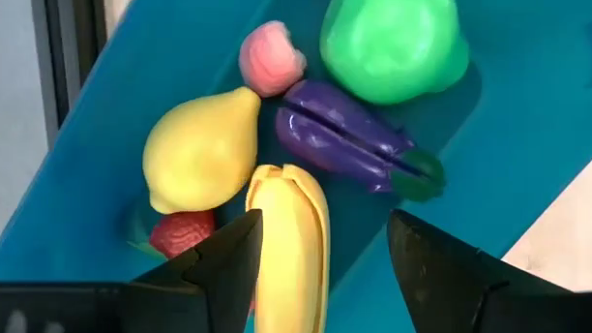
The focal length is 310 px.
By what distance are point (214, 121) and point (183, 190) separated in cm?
2.8

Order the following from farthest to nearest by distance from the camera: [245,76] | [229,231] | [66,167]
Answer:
[245,76] → [66,167] → [229,231]

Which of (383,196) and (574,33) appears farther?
(383,196)

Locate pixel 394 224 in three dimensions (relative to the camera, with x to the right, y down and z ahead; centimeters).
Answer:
(3.1, 1.8, 9.9)

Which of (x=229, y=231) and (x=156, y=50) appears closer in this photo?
(x=229, y=231)

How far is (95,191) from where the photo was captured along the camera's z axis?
5.03 inches

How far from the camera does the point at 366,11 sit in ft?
0.313

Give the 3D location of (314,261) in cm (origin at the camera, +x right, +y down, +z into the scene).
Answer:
(0.7, 3.7, 12.1)

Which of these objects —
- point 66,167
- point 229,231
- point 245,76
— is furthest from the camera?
point 245,76

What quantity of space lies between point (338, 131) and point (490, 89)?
0.066m

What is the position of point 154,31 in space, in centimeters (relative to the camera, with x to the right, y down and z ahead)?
(-4.7, -4.5, 10.4)

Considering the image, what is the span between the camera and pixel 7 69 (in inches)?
5.98

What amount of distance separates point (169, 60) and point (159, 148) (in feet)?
0.110

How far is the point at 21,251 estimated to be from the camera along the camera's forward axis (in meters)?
0.111

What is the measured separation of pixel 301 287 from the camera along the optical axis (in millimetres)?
117

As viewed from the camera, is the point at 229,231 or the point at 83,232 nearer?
the point at 229,231

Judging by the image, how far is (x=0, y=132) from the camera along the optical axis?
157mm

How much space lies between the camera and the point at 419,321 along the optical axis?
0.084m

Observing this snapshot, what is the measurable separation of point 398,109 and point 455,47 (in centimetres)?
3.5

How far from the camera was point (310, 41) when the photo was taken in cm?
13.8

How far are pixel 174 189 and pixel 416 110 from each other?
104 mm

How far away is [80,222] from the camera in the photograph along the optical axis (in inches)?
5.11

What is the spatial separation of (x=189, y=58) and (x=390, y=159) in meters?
0.089
